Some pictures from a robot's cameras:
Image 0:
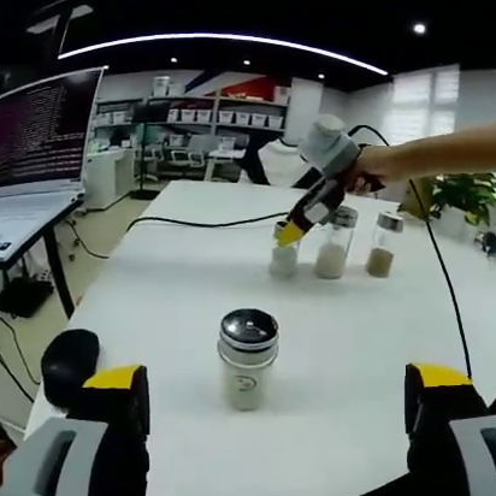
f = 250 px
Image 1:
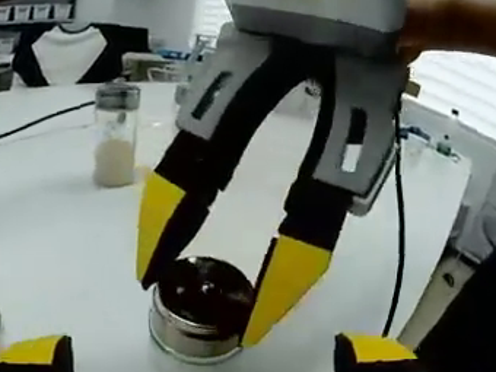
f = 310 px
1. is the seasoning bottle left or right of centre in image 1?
left
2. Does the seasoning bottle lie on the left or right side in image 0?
right
